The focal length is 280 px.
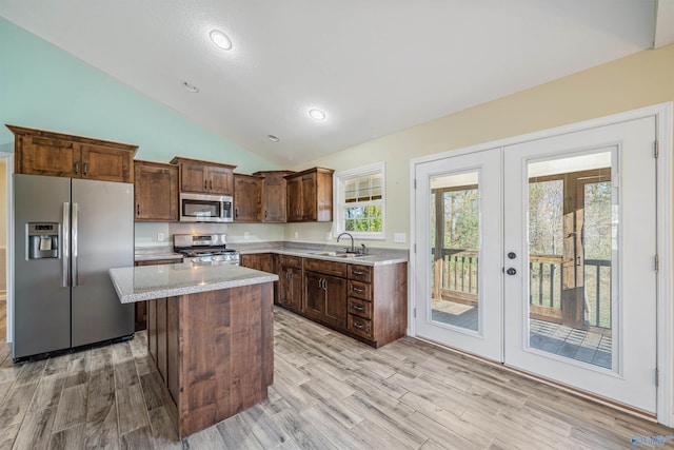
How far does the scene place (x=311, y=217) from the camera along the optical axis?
4.39 meters

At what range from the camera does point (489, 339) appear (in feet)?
8.75

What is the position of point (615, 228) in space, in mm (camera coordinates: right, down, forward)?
(2046, 23, 2027)

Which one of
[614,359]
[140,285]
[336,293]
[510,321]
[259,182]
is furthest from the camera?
[259,182]

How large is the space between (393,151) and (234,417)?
3113 mm

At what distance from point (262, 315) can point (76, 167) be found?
8.98 ft

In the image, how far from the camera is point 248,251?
4707 millimetres

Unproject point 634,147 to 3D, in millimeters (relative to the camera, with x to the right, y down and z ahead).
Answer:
(2091, -548, 1939)

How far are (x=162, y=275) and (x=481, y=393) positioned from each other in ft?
8.52

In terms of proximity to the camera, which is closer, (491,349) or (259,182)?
(491,349)

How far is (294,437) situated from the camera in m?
1.70

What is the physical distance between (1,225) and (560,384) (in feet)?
27.2

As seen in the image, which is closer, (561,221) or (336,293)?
(561,221)

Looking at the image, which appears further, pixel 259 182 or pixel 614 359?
pixel 259 182

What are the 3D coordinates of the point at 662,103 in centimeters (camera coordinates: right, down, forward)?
(216, -80, 183)

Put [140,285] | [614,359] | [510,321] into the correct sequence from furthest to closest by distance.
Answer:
[510,321], [614,359], [140,285]

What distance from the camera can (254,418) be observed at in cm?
188

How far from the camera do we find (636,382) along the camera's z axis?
6.32ft

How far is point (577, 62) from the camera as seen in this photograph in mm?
2086

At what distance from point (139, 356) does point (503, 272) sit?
369cm

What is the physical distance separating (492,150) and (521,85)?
1.84 feet

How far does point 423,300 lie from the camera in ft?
10.5

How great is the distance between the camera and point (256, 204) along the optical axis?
15.9ft
